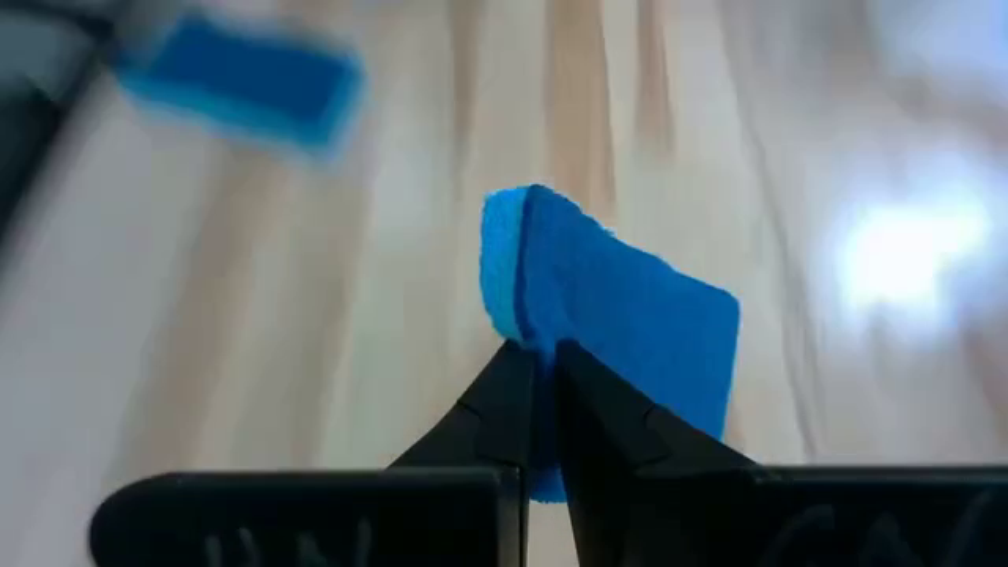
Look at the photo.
Question: How long would the blue sponge at <260, 81> be if I held it up to a ruler?
Answer: 10.5 centimetres

